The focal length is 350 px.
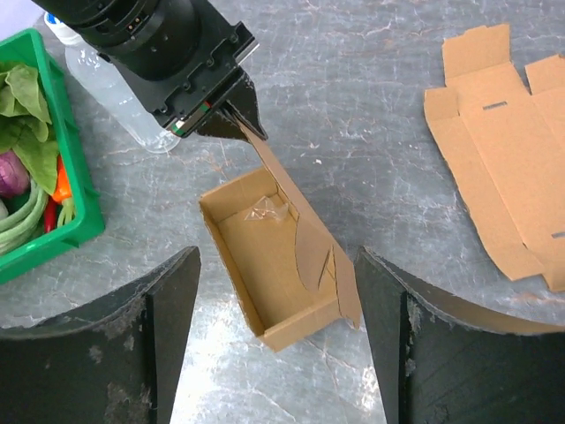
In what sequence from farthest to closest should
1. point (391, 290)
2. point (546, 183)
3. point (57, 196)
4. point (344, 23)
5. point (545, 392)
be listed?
1. point (344, 23)
2. point (57, 196)
3. point (546, 183)
4. point (391, 290)
5. point (545, 392)

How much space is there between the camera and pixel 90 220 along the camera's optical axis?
42.8cm

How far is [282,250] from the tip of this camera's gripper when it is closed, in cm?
25.0

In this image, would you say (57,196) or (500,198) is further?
(57,196)

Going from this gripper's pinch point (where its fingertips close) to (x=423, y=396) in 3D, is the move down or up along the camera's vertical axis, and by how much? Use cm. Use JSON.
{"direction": "down", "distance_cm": 2.5}

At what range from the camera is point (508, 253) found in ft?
1.201

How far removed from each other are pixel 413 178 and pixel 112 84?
356 millimetres

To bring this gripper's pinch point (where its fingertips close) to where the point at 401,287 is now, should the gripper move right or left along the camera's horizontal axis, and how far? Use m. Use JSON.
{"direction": "right", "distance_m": 0.036}

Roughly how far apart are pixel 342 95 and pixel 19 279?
501 mm

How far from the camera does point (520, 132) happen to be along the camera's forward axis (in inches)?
16.48

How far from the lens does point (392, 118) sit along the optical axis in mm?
453

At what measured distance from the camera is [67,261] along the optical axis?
45.4cm

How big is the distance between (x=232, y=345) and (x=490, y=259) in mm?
302

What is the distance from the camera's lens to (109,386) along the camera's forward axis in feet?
0.233

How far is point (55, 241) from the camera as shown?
0.402 m

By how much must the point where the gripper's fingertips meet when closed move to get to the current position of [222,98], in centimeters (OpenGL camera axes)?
(-3.5, 9.1, -7.0)

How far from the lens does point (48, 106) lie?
0.469 meters

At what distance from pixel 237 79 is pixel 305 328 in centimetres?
21.0

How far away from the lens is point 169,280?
11.0 centimetres

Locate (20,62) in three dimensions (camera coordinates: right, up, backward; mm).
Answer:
(-418, 241, -548)

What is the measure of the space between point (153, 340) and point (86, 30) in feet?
0.504

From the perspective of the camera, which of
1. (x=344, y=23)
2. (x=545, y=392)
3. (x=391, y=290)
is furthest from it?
(x=344, y=23)

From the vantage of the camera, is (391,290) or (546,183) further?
(546,183)

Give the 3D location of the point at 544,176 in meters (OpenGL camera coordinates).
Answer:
(0.306, 0.042, -0.397)

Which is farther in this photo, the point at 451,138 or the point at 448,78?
the point at 448,78

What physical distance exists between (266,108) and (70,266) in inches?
13.36

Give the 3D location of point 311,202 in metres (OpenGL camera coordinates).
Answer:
(0.038, 0.012, -0.431)
